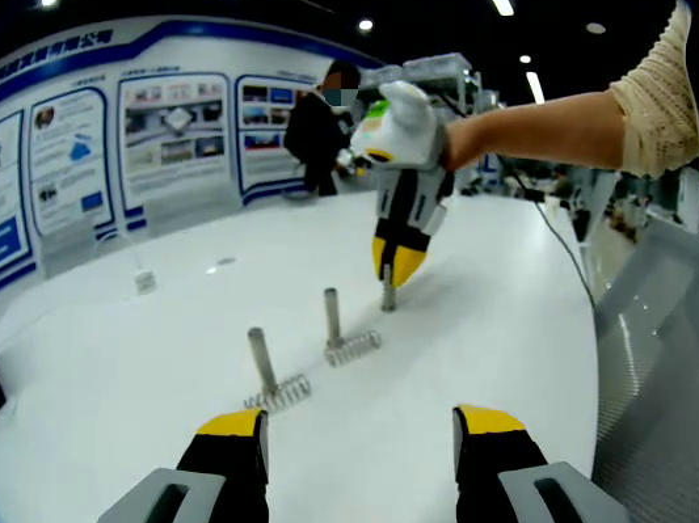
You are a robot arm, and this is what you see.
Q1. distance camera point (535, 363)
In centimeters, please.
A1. That's 20.2 centimeters.

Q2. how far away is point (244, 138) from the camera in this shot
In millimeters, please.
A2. The depth is 2067 millimeters.

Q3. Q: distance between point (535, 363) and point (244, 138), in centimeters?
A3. The distance is about 242.4 centimeters.

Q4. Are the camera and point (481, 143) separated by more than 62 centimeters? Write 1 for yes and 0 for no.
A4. 0

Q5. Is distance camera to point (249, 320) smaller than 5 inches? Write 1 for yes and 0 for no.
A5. 0

